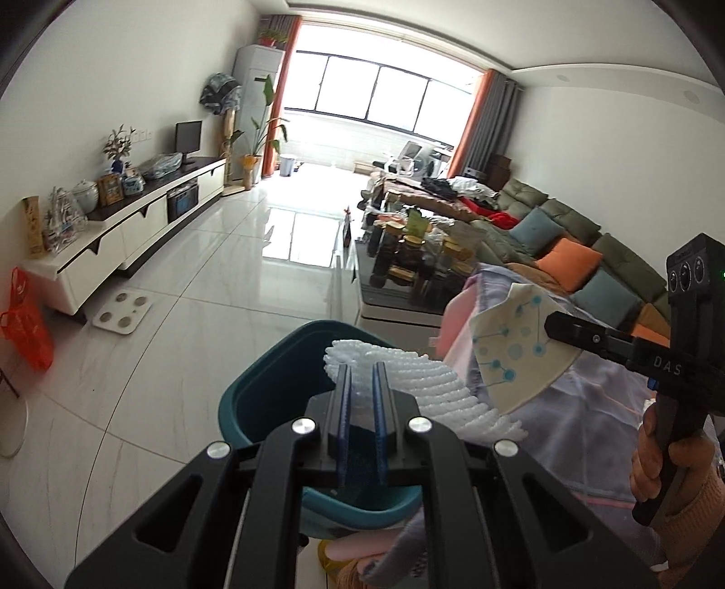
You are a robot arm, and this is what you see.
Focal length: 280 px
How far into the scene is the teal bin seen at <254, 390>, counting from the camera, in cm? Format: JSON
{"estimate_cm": 23.9}
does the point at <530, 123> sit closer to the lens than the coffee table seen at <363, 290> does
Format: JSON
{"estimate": false}
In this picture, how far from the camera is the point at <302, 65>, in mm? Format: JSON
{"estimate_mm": 3214}
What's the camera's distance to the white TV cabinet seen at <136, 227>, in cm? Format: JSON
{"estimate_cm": 111.8}
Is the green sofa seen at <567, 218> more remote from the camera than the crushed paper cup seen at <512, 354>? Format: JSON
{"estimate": true}
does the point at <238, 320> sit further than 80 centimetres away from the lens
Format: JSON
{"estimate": true}
